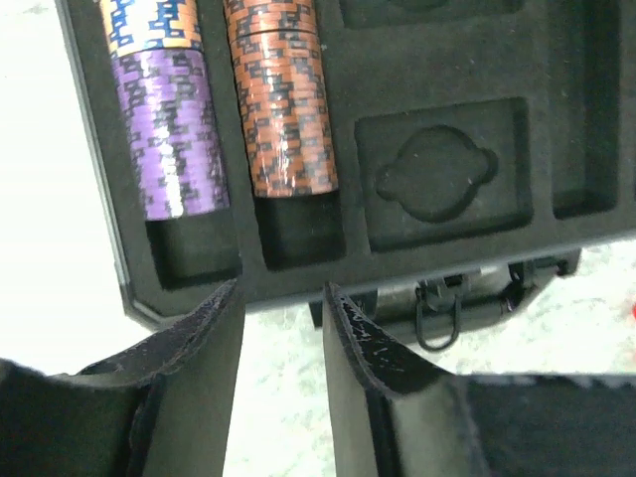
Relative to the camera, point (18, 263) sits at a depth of 23.3 centimetres.
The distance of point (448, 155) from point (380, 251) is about 6.8 centimetres.
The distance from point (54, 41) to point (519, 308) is 30.9 centimetres.
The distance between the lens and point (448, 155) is 23.7 centimetres.
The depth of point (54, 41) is 21.8 centimetres.
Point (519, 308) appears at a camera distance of 27.4 centimetres.
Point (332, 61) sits 19.8 centimetres from the camera.
